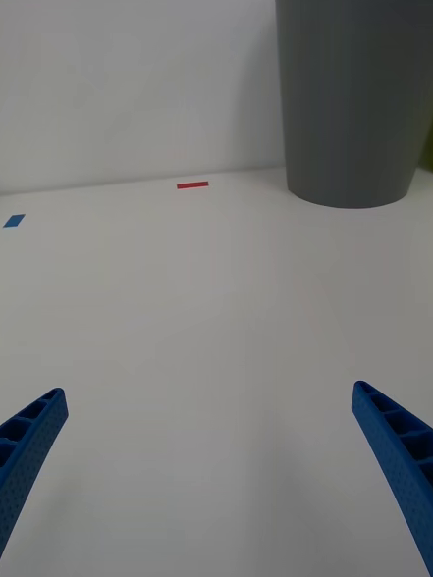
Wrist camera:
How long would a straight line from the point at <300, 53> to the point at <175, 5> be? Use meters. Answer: 0.193
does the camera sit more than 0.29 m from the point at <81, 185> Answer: Yes
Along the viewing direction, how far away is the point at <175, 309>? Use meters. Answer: 0.329
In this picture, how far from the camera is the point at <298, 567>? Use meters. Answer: 0.172
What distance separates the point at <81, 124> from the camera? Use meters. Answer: 0.540
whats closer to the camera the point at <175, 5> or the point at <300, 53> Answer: point at <300, 53>
